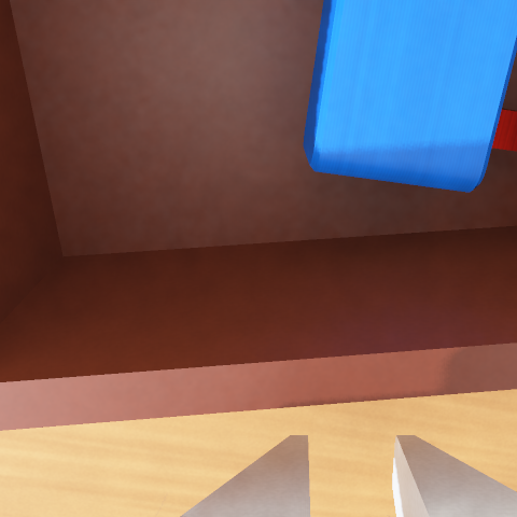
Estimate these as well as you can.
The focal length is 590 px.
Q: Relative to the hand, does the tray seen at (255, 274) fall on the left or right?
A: left
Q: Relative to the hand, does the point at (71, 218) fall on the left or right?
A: left
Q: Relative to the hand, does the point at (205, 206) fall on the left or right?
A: left
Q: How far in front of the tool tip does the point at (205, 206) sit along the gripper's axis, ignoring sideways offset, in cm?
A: about 1.3cm
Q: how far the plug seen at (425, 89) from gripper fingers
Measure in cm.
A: about 7.3cm
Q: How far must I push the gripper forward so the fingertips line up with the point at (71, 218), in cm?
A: about 1.2cm
